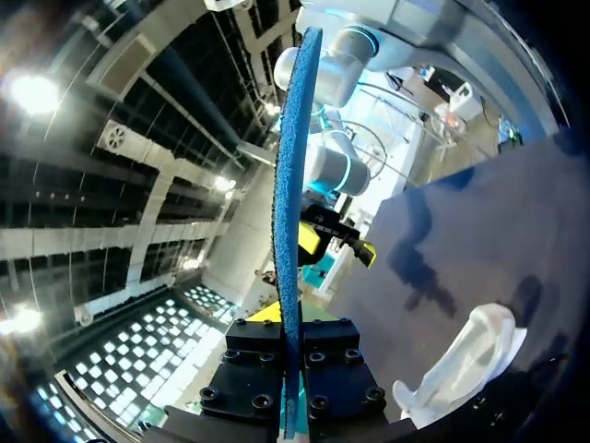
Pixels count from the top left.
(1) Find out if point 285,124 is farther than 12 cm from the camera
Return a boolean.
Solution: False
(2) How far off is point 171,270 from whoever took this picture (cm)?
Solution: 707.9 cm
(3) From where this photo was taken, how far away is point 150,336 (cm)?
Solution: 474.9 cm
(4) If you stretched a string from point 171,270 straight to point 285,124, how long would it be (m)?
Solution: 8.994 m
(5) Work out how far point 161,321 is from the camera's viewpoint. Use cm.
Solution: 560.4 cm
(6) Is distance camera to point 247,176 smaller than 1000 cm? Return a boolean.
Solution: True
